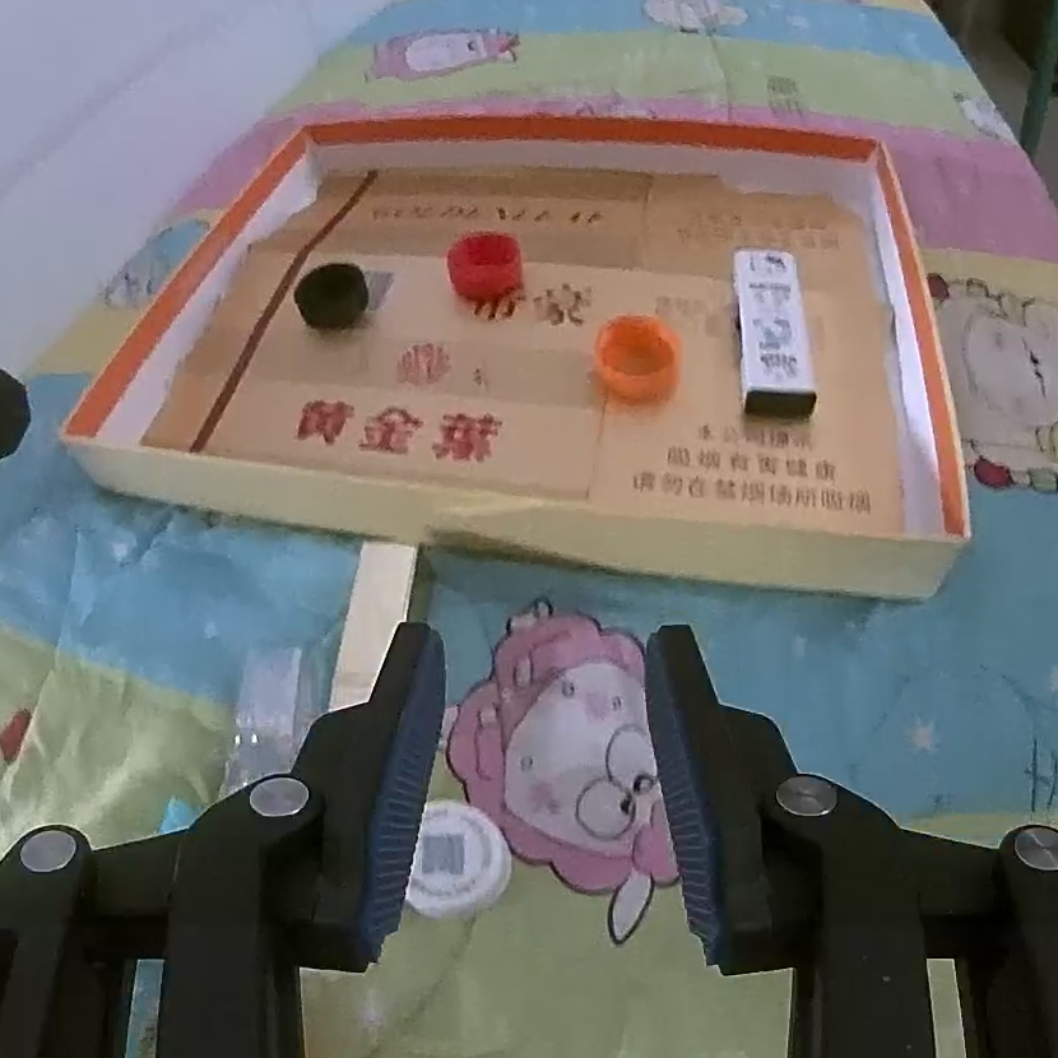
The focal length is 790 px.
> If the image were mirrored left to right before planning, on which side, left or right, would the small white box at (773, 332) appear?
left
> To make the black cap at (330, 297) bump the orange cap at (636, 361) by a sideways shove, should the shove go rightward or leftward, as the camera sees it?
rightward
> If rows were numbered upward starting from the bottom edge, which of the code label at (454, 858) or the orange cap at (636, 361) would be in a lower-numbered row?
the code label
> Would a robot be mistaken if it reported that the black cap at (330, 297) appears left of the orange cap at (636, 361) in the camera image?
no
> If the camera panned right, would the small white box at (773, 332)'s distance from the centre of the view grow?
no
